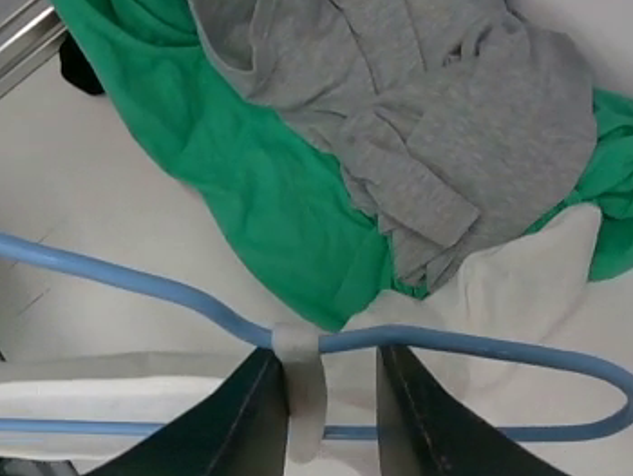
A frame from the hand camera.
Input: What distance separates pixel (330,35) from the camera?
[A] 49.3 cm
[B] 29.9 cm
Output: [A] 49.3 cm
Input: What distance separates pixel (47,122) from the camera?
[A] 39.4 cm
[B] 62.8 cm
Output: [B] 62.8 cm
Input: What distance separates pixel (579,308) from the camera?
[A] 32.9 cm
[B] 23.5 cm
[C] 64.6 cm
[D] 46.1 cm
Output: [D] 46.1 cm
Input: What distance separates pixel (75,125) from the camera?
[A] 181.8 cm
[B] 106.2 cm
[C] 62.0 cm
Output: [C] 62.0 cm
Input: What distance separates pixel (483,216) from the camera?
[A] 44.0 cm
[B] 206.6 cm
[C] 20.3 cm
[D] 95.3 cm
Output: [A] 44.0 cm
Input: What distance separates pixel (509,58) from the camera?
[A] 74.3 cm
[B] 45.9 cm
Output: [B] 45.9 cm
